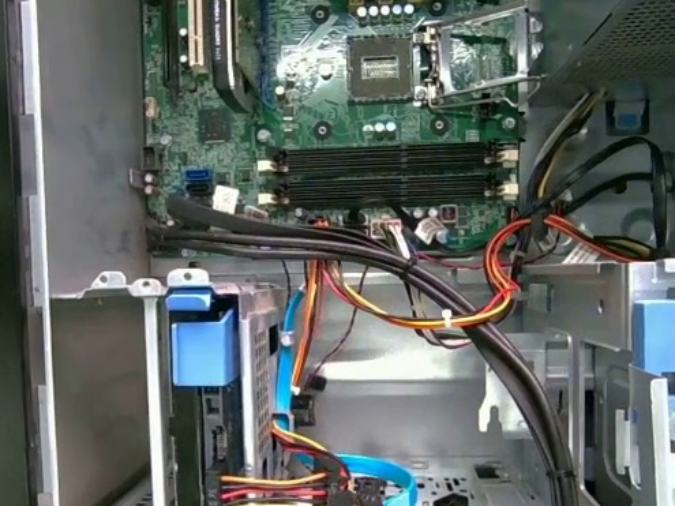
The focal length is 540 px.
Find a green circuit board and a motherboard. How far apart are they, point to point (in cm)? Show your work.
Green circuit board: pixel (310, 36), depth ≈ 35.0 cm
Motherboard: pixel (340, 96), depth ≈ 35.0 cm
Gap across the image ≈ 4.4 cm
Depth gap = 35.0 − 35.0 = 0.0 cm
Straight-line distance = √(gap across the image² + depth gap²) = √(4.4² + 0.0²) = 4.4 cm
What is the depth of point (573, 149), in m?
0.34
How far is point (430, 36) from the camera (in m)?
0.34
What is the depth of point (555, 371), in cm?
34.5
